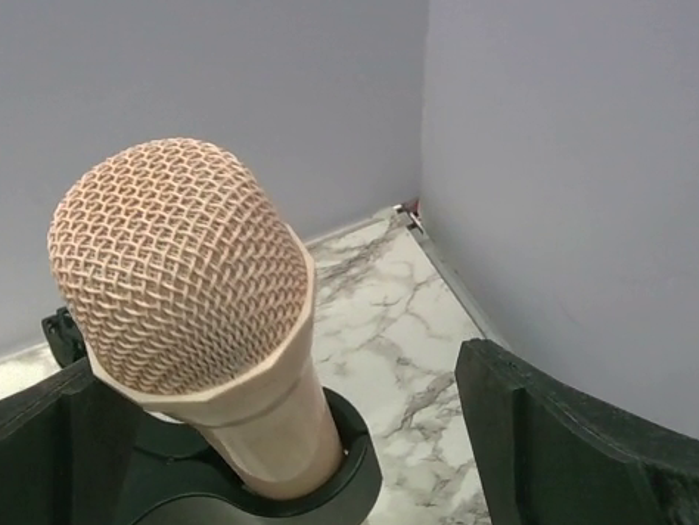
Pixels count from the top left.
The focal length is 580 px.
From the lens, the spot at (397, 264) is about 644 mm away.
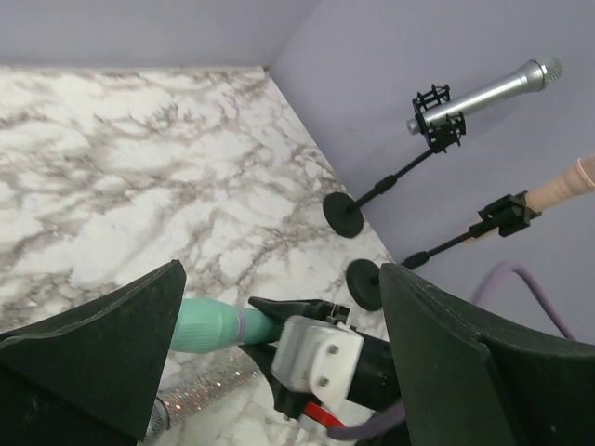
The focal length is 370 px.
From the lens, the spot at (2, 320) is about 361 mm away.
